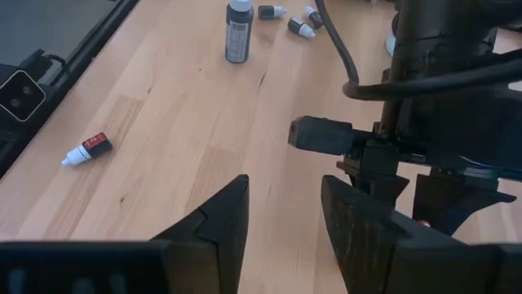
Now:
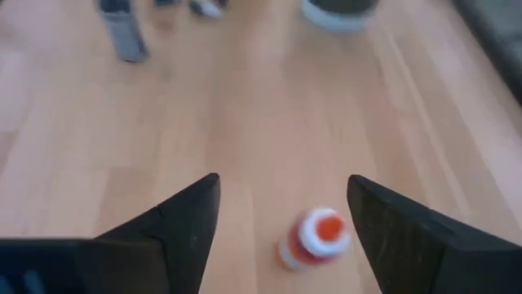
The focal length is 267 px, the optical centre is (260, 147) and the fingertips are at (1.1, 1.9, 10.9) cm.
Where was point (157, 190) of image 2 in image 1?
[243, 169]
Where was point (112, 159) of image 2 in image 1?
[210, 139]
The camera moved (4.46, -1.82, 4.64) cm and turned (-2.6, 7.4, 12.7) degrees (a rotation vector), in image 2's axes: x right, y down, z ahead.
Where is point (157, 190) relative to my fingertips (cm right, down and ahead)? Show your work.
Same point in image 1: (243, 169)
Lens distortion: small
With the camera's turn undone = (243, 169) rotated by (2.6, -7.4, -12.7) degrees = (212, 164)
Disparity in x = 212 - 157 = 55 px
Pixels from centre = 212 - 260 = -48 px
Depth = (focal length * move right - pixels from centre * move ahead) / disparity = (267 * 4.46 - (-48) * 4.64) / 55 = (1190.82 - (-222.72)) / 55 = 1413.54 / 55 = 25.7 cm
Right of the camera = (x - centre x) * depth / focal length = (157 - 260) * 25.7 / 267 = -9.9 cm
Down from the camera = (y - centre y) * depth / focal length = (190 - 147) * 25.7 / 267 = 4.1 cm
From the fingertips = (right, down, depth) - fingertips = (-9.9, 4.1, 25.7) - (1.1, 1.9, 10.9) = (-11.0, 2.2, 14.8) cm
Between the fingers? no
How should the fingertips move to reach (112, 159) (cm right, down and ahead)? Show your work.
Same point in image 1: (210, 139)
Lens distortion: small
With the camera's turn undone = (210, 139) rotated by (2.6, -7.4, -12.7) degrees = (171, 142)
Disparity in x = 171 - 112 = 59 px
Pixels from centre = 171 - 260 = -89 px
Depth = (focal length * move right - pixels from centre * move ahead) / disparity = (267 * 4.46 - (-89) * 4.64) / 59 = (1190.82 - (-412.96)) / 59 = 1603.78 / 59 = 27.2 cm
Right of the camera: about -15.3 cm
Down from the camera: about 1.3 cm
From the fingertips = (right, down, depth) - fingertips = (-15.3, 1.3, 27.2) - (1.1, 1.9, 10.9) = (-16.4, -0.6, 16.3) cm
Between the fingers? no
